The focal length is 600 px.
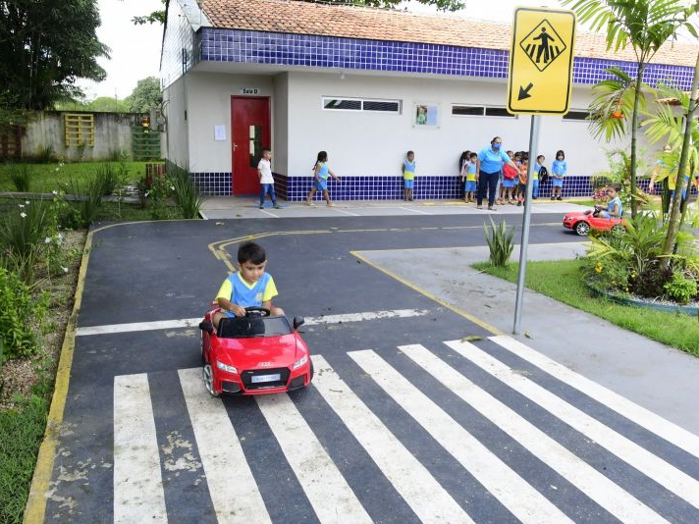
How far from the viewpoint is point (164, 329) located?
6440 mm

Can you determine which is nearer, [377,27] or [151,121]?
[377,27]

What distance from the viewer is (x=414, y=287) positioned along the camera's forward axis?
27.8ft

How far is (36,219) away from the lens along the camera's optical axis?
8373 millimetres

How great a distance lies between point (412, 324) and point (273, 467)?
10.7 feet

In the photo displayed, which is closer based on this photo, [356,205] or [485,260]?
[485,260]

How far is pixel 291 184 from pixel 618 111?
1009 cm

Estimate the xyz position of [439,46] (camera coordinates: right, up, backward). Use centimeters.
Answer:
(245, 587, -1629)

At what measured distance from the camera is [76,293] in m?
7.60

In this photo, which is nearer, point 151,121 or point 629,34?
point 629,34

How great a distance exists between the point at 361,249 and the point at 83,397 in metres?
6.69

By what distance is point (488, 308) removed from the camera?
757cm

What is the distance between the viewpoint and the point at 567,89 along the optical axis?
6.17 m

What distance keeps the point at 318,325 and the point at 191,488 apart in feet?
10.5

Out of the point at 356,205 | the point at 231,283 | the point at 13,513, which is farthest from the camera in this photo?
the point at 356,205

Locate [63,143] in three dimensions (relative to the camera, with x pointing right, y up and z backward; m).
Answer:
(-13.80, 5.70, -28.55)

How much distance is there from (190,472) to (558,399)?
3.03m

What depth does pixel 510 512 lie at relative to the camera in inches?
139

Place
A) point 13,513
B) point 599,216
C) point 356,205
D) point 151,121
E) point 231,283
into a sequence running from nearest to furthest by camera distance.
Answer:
1. point 13,513
2. point 231,283
3. point 599,216
4. point 356,205
5. point 151,121

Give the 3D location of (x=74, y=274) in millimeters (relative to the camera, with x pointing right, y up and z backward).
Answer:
(-4041, -180, -8691)

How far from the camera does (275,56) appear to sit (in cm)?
1490

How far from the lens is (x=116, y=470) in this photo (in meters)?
3.82

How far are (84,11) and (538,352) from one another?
97.8 ft
